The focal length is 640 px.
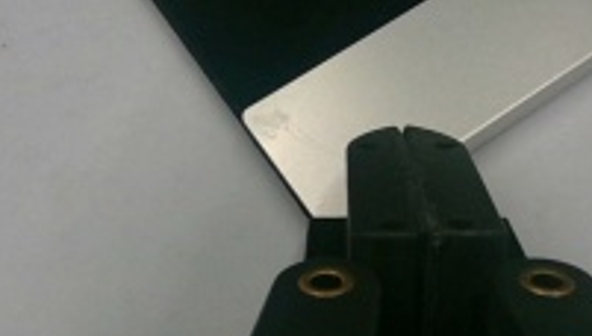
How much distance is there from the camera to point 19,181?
0.125 meters

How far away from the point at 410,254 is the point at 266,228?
0.042 meters

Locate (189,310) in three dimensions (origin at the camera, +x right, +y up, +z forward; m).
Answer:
(-0.018, -0.024, 0.108)

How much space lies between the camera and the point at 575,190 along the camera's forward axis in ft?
0.358

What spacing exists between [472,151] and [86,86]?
0.078 meters

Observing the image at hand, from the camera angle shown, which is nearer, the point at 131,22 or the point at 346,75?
the point at 346,75

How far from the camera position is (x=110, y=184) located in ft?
0.401

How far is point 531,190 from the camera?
110 millimetres

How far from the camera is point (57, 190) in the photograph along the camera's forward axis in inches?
4.85

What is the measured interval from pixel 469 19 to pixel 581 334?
74 millimetres

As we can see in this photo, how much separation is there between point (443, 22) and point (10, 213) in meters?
0.088

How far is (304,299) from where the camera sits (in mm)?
71

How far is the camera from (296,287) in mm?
73

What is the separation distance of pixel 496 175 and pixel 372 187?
0.120ft

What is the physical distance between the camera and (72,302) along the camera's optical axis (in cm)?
11.2

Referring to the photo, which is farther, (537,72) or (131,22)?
(131,22)

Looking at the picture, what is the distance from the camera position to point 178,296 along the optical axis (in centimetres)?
11.0

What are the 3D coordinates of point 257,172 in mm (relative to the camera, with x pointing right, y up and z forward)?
(-7, -1, 118)

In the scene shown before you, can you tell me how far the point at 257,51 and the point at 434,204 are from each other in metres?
0.059

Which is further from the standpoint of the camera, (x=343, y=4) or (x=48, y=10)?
(x=48, y=10)

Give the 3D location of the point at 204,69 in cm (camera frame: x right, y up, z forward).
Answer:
(-1.8, 1.9, 13.1)
